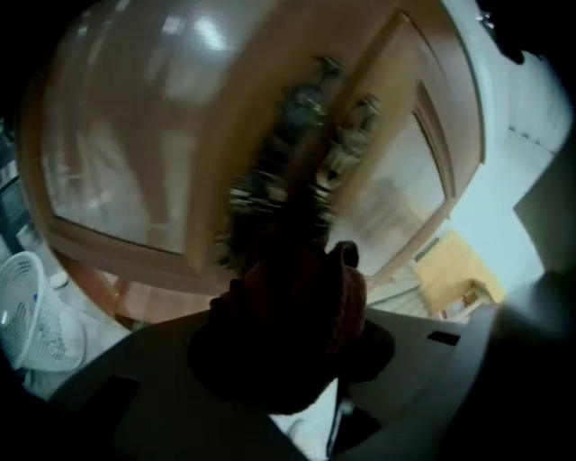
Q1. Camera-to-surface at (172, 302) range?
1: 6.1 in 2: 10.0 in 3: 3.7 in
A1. 2: 10.0 in

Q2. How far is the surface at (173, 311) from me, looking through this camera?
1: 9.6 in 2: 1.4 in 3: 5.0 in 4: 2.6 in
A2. 1: 9.6 in

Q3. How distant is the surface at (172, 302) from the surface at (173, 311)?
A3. 0.9 in

